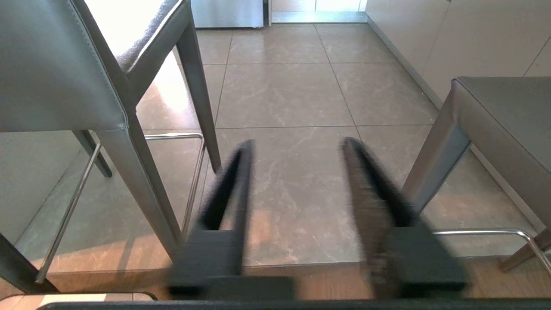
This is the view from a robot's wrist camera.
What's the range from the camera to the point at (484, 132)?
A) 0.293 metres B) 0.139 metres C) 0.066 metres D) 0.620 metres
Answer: A) 0.293 metres
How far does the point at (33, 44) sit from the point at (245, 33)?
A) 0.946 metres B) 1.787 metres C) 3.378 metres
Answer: B) 1.787 metres
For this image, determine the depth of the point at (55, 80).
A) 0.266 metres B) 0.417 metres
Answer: A) 0.266 metres
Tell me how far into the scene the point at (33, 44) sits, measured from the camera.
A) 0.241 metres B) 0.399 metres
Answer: A) 0.241 metres
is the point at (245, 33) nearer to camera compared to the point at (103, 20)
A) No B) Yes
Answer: A) No
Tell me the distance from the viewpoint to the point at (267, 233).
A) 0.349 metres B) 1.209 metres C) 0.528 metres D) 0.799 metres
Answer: D) 0.799 metres
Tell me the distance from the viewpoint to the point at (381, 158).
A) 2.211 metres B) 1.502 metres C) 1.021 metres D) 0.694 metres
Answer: C) 1.021 metres
